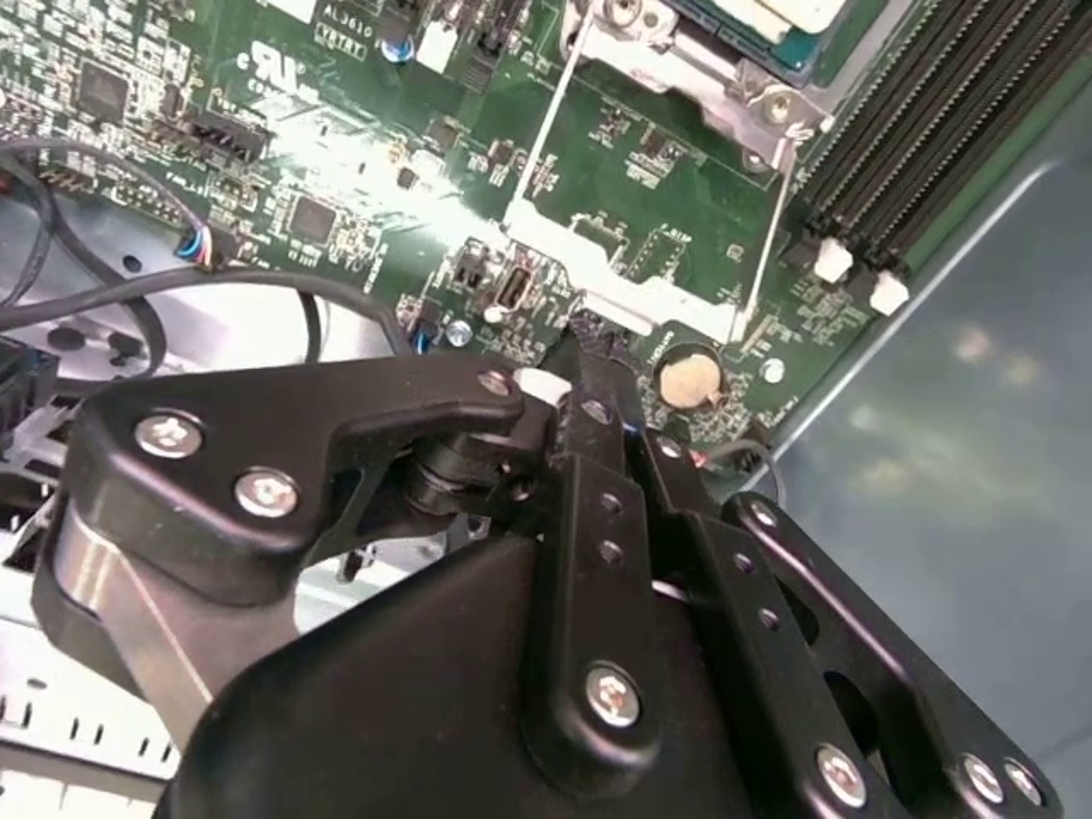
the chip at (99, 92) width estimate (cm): 1.3
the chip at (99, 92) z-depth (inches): 6.8
